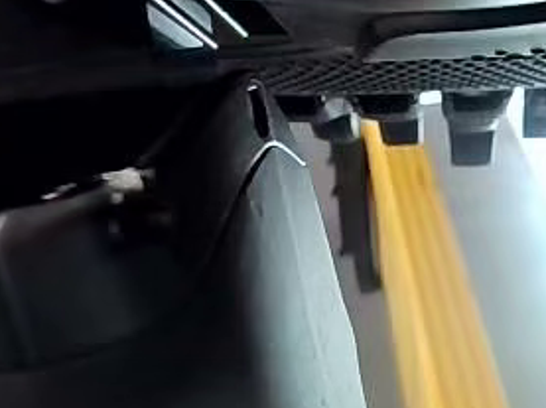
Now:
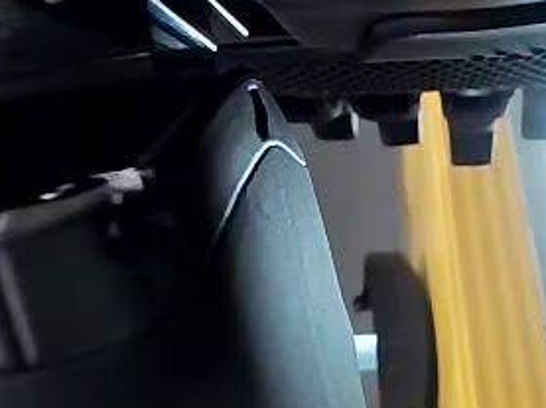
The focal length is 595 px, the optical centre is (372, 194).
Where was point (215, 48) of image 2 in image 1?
on the gripper
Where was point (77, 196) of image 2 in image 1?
on the gripper
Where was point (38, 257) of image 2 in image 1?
on the gripper
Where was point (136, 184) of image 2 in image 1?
on the gripper
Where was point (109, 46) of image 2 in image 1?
on the gripper
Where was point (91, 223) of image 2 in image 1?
on the gripper
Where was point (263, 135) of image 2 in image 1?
on the gripper
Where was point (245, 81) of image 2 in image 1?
on the gripper
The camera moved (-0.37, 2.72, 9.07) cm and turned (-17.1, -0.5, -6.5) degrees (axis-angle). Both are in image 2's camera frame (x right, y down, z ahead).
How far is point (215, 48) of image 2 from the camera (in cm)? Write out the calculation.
Same point in image 1: it moves with the camera, so can't triangulate
Estimated depth ≈ 7.4 cm
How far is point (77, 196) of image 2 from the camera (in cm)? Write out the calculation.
Same point in image 1: it moves with the camera, so can't triangulate
Estimated depth ≈ 4.8 cm
